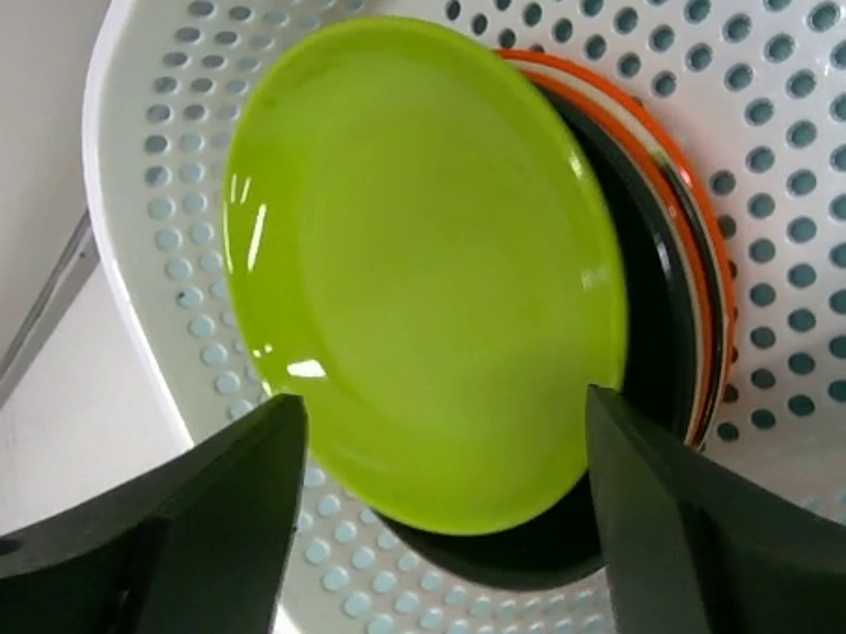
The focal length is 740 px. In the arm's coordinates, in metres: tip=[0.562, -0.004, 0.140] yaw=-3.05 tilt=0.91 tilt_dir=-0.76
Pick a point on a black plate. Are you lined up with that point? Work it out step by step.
Black plate: at (664, 344)
Spot straight below the gripper: (564, 356)
Gap right in the image ≈ 0.020 m
Gap up in the image ≈ 0.003 m
Image right, in the arm's axes = (cos(yaw), sin(yaw)) = (cos(-3.05), sin(-3.05)) = (-0.996, -0.091)
Image up, in the arm's axes = (-sin(yaw), cos(yaw)) = (0.091, -0.996)
Move = gap right × image right + gap up × image up = 0.020 × (-0.996, -0.091) + 0.003 × (0.091, -0.996) = (-0.020, -0.005) m
New position = tip + move = (0.562, -0.004) + (-0.020, -0.005) = (0.542, -0.009) m
Length of the move = √((-0.020)² + (-0.005)²) = 0.021 m
Lined up (within 0.02 m)? 0.021 ≥ 0.02, so no
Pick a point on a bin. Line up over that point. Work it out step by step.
Bin: at (841, 27)
Spot straight below the gripper: (564, 356)
Gap right in the image ≈ 0.043 m
Gap up in the image ≈ 0.077 m
Image right, in the arm's axes = (cos(yaw), sin(yaw)) = (cos(-3.05), sin(-3.05)) = (-0.996, -0.091)
Image up, in the arm's axes = (-sin(yaw), cos(yaw)) = (0.091, -0.996)
Move = gap right × image right + gap up × image up = 0.043 × (-0.996, -0.091) + 0.077 × (0.091, -0.996) = (-0.036, -0.081) m
New position = tip + move = (0.562, -0.004) + (-0.036, -0.081) = (0.526, -0.085) m
Length of the move = √((-0.036)² + (-0.081)²) = 0.089 m
Already lined up (within 0.02 m)? 0.089 ≥ 0.02, so no
